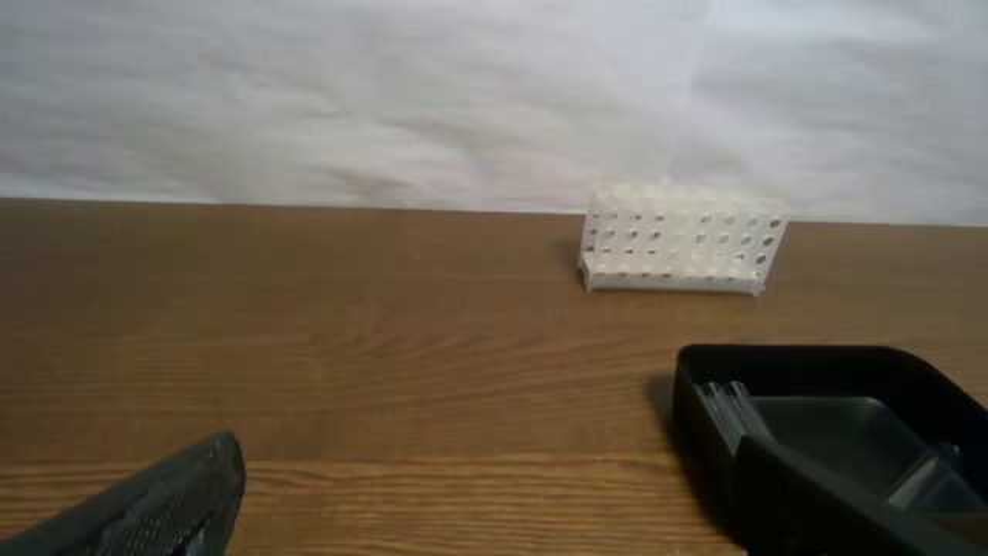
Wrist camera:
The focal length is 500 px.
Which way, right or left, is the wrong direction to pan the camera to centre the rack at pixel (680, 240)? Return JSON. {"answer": "left"}
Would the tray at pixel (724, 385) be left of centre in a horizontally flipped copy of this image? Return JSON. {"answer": "yes"}
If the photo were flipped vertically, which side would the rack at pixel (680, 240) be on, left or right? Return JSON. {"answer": "right"}
